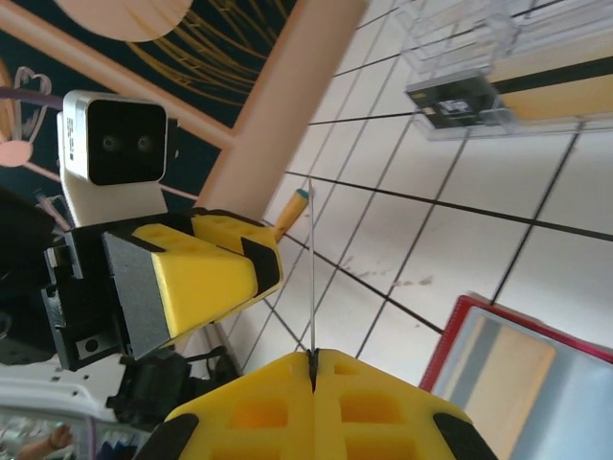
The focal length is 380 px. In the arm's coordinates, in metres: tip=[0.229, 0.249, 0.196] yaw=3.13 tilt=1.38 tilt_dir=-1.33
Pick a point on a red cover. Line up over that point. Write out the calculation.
Red cover: at (466, 302)
Going straight down, the gripper lands: below the picture
Error right in the picture ≈ -0.041 m
Error up in the picture ≈ 0.121 m
Picture right, in the arm's axes = (cos(yaw), sin(yaw)) = (cos(3.13), sin(3.13)) = (-1.000, 0.012)
Picture up, in the arm's axes = (-sin(yaw), cos(yaw)) = (-0.012, -1.000)
Move = error right × picture right + error up × picture up = -0.041 × (-1.000, 0.012) + 0.121 × (-0.012, -1.000) = (0.040, -0.121) m
New position = tip + move = (0.229, 0.249) + (0.040, -0.121) = (0.269, 0.128) m
Length of the move = √(0.040² + (-0.121)²) = 0.127 m
Lined up already (within 0.02 m)? 0.127 ≥ 0.02, so no
